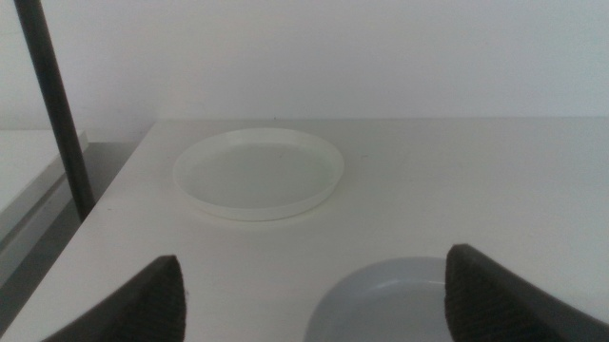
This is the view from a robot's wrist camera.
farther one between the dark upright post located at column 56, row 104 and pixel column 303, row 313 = the dark upright post located at column 56, row 104
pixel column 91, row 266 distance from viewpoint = 37.0 cm
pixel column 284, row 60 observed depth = 61.3 cm
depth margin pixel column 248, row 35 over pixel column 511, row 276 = 50.7 cm
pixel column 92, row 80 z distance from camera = 63.3 cm
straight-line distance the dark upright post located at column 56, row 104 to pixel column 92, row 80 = 24.6 cm
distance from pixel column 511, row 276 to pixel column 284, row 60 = 55.6 cm
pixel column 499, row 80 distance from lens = 61.1 cm
